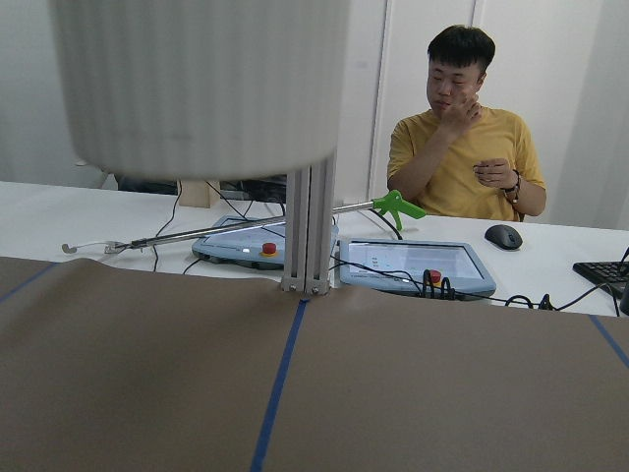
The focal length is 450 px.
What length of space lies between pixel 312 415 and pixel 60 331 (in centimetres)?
32.6

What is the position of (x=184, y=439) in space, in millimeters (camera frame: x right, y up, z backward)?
(-117, -182, -404)

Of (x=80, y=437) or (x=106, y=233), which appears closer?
(x=80, y=437)

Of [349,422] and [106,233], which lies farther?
[106,233]

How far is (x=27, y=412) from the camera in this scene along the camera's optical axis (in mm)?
422

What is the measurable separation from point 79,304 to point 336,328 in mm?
344

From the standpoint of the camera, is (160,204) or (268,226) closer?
(268,226)

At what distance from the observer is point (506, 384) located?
493 millimetres

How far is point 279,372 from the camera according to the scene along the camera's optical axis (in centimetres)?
49.6

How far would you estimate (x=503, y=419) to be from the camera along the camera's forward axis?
0.446m

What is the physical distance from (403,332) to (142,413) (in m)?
0.316

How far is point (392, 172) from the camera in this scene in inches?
62.91

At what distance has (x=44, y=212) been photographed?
3.952 ft

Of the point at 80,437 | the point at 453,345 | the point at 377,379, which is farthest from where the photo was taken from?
the point at 453,345

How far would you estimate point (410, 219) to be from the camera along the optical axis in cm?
129.2

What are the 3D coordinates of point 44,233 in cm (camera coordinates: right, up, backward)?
(-63.9, 0.2, -107.0)

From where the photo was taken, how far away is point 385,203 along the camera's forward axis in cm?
113.5

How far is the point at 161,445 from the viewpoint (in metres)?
0.395

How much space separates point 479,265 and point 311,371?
56.9 centimetres

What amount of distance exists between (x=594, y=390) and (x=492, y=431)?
0.149 m

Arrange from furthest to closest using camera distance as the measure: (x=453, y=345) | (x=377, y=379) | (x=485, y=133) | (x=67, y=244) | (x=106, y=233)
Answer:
1. (x=485, y=133)
2. (x=106, y=233)
3. (x=67, y=244)
4. (x=453, y=345)
5. (x=377, y=379)

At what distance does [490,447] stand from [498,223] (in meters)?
0.973

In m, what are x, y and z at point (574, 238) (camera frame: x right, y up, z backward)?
(0.691, -0.011, -1.213)
